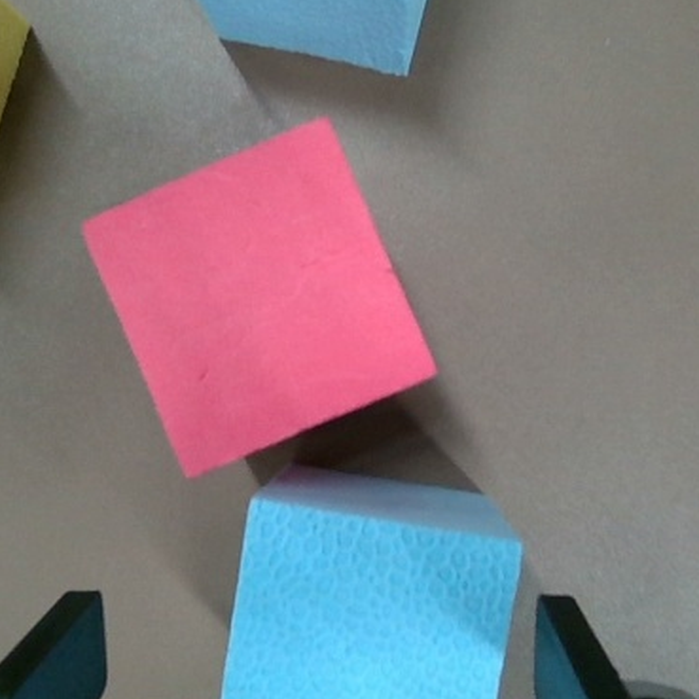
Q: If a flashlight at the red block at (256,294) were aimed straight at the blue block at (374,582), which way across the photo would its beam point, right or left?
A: Right.
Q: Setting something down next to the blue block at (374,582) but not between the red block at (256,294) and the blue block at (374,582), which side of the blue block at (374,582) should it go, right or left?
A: Right.
